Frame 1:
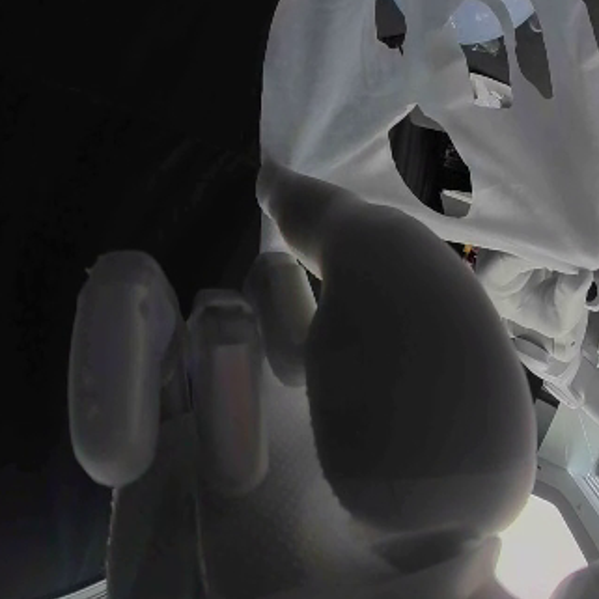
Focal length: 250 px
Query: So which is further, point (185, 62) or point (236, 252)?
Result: point (236, 252)
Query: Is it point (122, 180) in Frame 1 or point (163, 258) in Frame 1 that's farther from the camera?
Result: point (163, 258) in Frame 1
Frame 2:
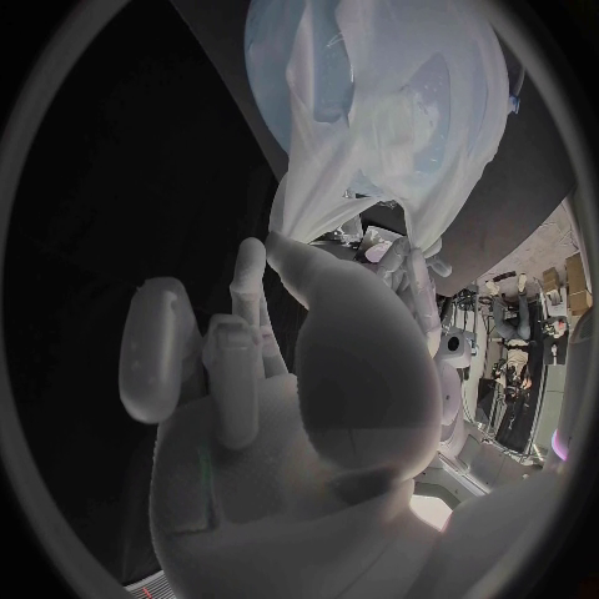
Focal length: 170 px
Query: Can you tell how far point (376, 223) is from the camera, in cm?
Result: 38.7 centimetres
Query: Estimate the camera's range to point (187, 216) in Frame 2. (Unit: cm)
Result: 42.5 centimetres
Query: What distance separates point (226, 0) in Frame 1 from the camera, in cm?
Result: 39.9 centimetres
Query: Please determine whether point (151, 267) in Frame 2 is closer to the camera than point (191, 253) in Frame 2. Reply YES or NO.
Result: YES
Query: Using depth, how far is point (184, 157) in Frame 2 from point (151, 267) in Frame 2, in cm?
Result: 26.5 centimetres
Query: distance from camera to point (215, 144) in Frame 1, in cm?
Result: 55.0 centimetres
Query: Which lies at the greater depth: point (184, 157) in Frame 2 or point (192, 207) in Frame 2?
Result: point (192, 207) in Frame 2
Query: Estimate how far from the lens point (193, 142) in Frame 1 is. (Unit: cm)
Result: 50.5 centimetres
